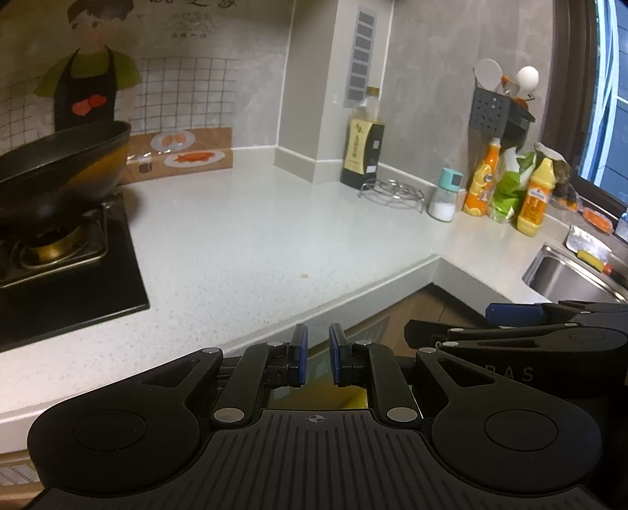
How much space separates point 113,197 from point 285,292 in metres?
0.471

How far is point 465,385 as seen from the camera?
0.075 meters

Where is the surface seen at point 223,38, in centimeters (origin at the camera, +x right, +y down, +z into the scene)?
(-22.9, -56.4, 56.5)

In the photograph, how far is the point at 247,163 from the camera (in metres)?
0.794

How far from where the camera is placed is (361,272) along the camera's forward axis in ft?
1.331

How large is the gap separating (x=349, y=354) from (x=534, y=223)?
803 mm

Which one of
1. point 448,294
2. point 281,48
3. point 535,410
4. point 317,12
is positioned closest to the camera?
point 535,410

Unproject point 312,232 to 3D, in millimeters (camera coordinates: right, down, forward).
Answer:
(-2, -47, 490)

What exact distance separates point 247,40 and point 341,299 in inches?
27.88

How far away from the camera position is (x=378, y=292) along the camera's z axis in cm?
38.6

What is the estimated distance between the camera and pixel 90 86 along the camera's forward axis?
0.432m

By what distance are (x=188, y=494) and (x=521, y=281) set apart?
571mm

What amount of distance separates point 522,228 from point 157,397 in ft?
2.857

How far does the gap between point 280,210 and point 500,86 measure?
57.1cm

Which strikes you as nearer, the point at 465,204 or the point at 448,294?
the point at 448,294

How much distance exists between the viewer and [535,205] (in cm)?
61.7

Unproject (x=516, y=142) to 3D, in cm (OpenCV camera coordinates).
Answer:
(60.1, -35.1, 66.9)

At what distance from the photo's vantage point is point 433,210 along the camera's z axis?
631 mm

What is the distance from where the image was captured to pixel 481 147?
0.640 meters

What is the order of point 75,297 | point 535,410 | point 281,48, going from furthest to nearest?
point 281,48 → point 75,297 → point 535,410

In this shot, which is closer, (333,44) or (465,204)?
(333,44)

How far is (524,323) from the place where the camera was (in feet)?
0.580
